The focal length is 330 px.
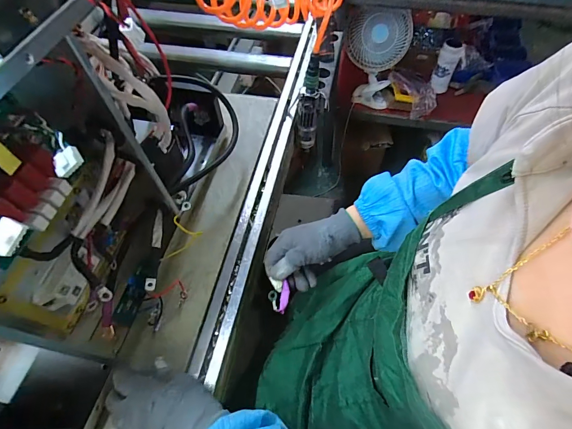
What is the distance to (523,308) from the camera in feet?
0.62

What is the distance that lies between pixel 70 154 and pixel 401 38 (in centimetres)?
106.1

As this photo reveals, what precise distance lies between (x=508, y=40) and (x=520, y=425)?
1607mm

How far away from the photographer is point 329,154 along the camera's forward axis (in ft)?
4.83

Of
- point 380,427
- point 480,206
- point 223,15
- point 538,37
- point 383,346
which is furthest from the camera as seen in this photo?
point 538,37

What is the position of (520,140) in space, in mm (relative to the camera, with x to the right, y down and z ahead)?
(171, -54, 231)

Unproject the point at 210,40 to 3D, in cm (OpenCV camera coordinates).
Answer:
(-25.5, -59.3, 112.3)

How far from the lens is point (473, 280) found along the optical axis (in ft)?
0.75

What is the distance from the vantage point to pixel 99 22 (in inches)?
12.60

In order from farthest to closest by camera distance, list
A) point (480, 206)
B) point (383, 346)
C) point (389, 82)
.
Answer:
point (389, 82), point (383, 346), point (480, 206)

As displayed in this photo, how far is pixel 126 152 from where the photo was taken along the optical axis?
387mm

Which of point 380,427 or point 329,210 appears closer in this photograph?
point 380,427

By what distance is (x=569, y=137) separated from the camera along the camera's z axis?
17.3 centimetres

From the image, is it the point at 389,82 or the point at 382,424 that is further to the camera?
the point at 389,82

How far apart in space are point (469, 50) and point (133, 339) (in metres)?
1.42

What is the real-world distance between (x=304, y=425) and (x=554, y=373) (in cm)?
38.6

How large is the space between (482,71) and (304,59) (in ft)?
2.79

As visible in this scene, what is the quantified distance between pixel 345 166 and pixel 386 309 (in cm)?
108.7

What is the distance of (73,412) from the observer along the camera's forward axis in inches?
15.64

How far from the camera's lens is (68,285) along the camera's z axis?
38.5cm

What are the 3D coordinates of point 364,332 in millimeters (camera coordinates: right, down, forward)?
(110, 165, 452)

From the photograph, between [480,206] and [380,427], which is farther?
[380,427]

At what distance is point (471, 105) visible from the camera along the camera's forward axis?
1.15 metres
